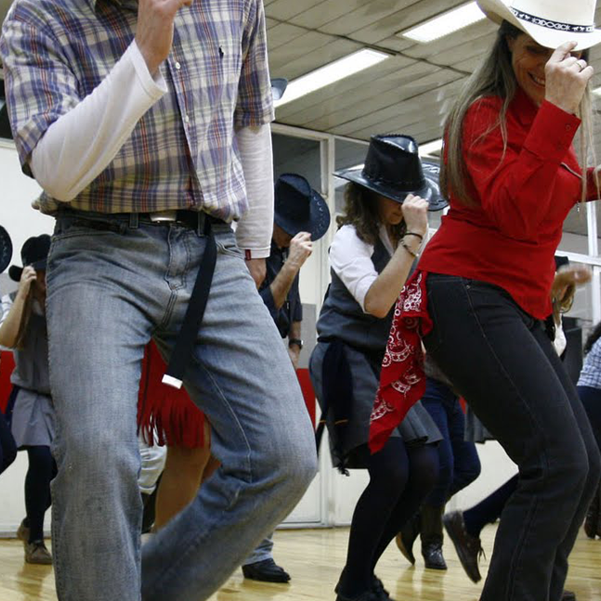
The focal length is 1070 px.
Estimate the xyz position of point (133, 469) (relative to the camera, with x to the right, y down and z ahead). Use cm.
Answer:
(-26, 26, 165)

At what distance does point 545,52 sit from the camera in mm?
2375

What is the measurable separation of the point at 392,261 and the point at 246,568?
82.0 inches

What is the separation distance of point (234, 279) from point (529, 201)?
0.65 metres

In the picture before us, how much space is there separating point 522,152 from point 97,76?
851mm

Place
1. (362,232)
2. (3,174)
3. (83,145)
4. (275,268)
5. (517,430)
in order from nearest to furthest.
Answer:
1. (83,145)
2. (517,430)
3. (362,232)
4. (275,268)
5. (3,174)

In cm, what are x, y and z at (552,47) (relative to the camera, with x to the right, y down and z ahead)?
(53, -54, 226)

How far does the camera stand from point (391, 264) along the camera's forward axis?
134 inches

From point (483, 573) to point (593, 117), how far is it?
3218mm

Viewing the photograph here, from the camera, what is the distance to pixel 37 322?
17.5 ft

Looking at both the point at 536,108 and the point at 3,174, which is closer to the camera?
the point at 536,108

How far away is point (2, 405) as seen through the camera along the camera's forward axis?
25.9ft

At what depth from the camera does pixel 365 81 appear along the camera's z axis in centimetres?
861

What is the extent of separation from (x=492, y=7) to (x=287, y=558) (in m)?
4.36

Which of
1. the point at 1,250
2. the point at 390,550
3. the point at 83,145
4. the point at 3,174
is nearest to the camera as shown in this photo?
the point at 83,145

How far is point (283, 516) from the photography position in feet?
5.93

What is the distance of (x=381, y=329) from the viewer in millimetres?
3579

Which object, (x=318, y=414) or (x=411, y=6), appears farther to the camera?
(x=318, y=414)

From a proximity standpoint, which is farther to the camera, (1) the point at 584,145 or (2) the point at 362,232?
(2) the point at 362,232

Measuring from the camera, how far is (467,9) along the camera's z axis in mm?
7334

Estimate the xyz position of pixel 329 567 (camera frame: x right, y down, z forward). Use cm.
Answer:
(15, 140, 562)

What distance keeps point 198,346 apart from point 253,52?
2.01 ft

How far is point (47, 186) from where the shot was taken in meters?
1.63
